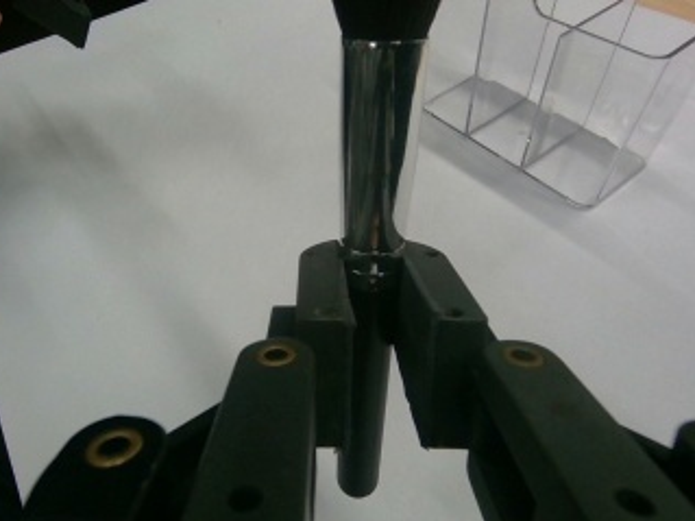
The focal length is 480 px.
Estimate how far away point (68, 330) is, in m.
0.236
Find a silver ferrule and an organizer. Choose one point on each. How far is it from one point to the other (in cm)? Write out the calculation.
Silver ferrule: pixel (384, 64), depth ≈ 7.5 cm
Organizer: pixel (567, 103), depth ≈ 22.0 cm
Offset across the image ≈ 11.3 cm
Depth offset = 22.0 - 7.5 = 14.5 cm
Total distance = √(offset across the image² + depth offset²) = √(11.3² + 14.5²) = 18.4 cm
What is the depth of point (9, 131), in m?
0.344
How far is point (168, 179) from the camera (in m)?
0.296
